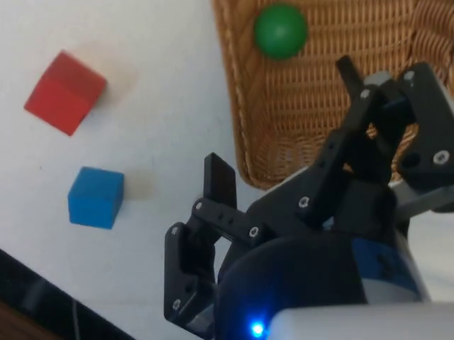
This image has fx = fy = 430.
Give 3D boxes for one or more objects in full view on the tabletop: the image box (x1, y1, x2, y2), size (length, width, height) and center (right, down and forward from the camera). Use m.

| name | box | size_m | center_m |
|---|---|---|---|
| red cube | [25, 52, 106, 135] | [0.049, 0.047, 0.049] | [-0.152, -0.075, 0.419] |
| blue cube | [68, 167, 124, 230] | [0.053, 0.046, 0.050] | [-0.150, 0.031, 0.509] |

